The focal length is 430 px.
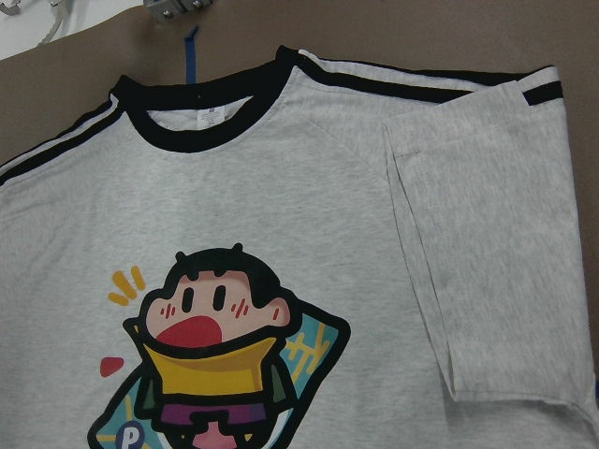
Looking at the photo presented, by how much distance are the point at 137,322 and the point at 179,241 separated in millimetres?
74

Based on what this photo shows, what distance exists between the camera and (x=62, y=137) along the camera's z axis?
0.439 m

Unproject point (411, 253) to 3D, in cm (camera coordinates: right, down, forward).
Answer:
(7.8, 2.1, 30.6)

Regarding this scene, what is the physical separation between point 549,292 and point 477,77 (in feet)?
0.548

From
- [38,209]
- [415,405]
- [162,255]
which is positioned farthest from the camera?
[38,209]

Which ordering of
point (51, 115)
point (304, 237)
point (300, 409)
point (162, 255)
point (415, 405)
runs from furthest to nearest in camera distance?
1. point (51, 115)
2. point (162, 255)
3. point (304, 237)
4. point (300, 409)
5. point (415, 405)

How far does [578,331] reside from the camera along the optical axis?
26.3 centimetres

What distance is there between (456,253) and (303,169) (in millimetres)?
134

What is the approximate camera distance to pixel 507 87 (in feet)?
1.011

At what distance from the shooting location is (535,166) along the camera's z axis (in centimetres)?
29.5

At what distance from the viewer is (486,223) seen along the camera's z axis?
0.972 ft

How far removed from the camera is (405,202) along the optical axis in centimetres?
31.7

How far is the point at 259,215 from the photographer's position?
35.1 centimetres

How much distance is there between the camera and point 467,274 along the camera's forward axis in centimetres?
29.0

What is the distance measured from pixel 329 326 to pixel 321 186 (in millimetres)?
108

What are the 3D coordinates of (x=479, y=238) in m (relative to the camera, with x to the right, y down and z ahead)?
(0.122, 0.010, 0.295)

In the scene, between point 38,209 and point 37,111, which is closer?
point 38,209

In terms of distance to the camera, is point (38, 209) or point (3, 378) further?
point (38, 209)

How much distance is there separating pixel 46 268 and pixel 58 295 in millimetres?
31

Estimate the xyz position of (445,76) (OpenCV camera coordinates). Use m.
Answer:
(0.112, -0.115, 0.337)

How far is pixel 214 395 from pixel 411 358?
146 mm

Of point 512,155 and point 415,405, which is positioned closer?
point 415,405

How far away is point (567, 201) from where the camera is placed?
0.284 meters
